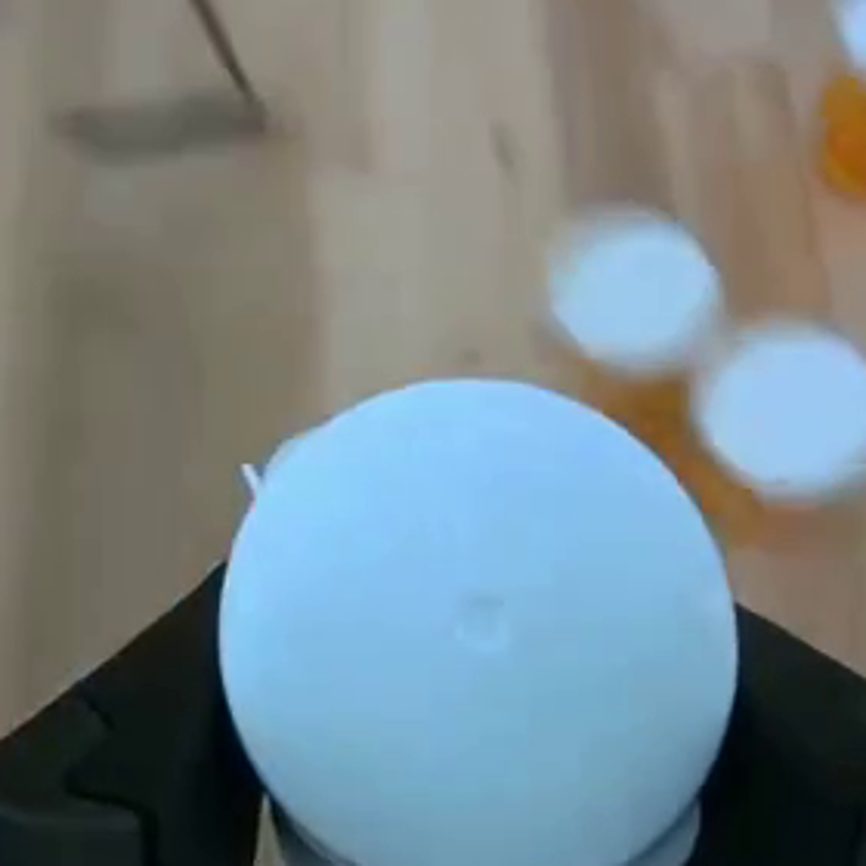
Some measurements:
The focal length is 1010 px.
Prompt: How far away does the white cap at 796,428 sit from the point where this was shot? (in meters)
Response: Around 0.254 m.

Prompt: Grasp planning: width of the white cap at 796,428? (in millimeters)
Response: Around 48 mm across.

